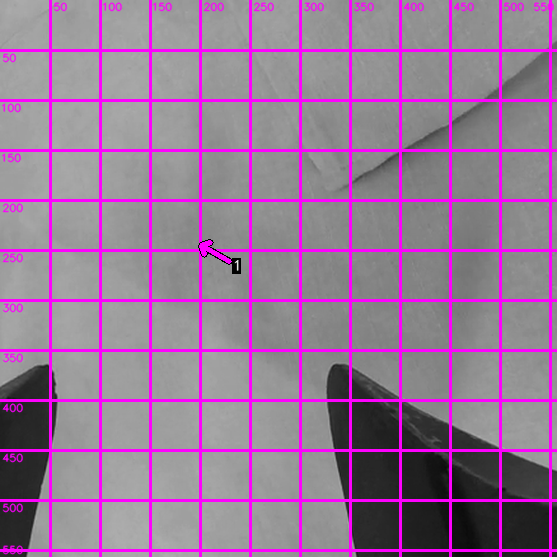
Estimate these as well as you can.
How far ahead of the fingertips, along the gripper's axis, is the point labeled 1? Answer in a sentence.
In the pointing direction, the distance still to close between the jaws and the point labeled 1 is 0.137m.
